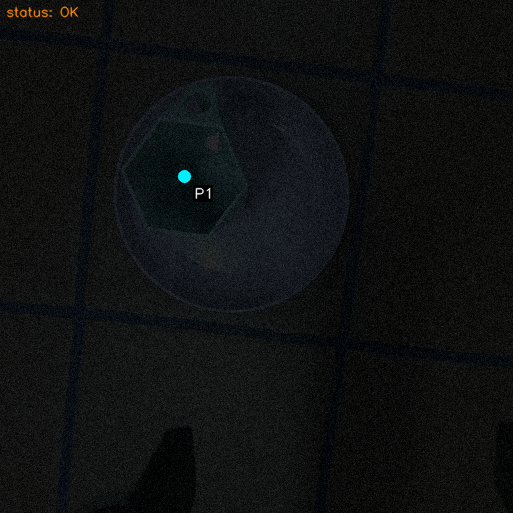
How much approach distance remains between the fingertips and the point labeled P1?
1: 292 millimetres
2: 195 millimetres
1: 292 millimetres

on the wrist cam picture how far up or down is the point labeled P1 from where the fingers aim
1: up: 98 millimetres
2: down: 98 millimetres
1: up: 98 millimetres

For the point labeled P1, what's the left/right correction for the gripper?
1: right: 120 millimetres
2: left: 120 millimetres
2: left: 120 millimetres

